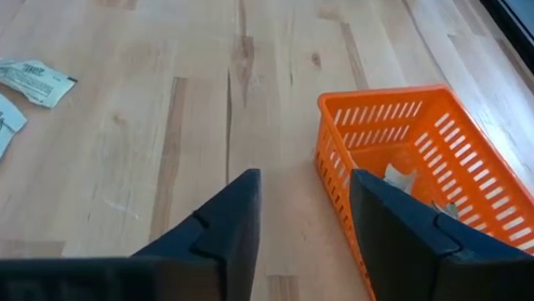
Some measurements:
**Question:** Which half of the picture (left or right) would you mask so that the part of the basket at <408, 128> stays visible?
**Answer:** left

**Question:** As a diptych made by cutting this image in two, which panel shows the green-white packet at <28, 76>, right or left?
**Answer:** left

